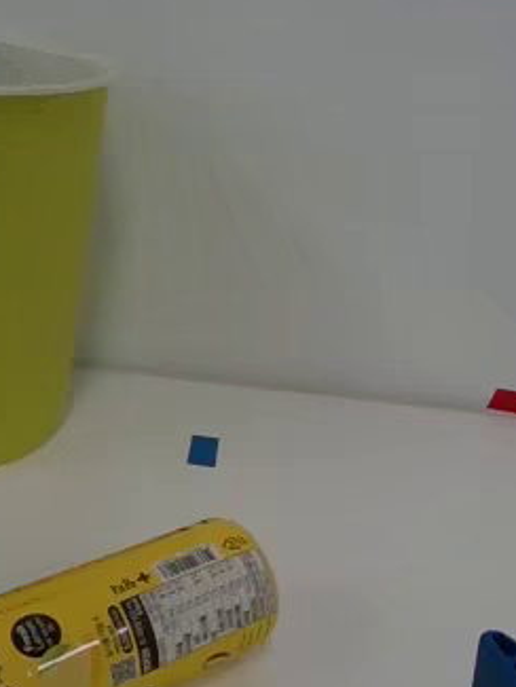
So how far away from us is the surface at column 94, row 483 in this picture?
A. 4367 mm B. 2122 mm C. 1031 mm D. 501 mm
D
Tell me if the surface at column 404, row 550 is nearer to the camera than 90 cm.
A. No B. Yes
B
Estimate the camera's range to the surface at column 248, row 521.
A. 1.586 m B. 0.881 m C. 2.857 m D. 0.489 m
D
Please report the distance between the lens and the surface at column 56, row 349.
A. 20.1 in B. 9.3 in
A
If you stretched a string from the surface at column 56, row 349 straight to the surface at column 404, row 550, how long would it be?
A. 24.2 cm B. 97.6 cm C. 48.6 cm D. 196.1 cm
A
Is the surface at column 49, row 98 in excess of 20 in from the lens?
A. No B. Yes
A
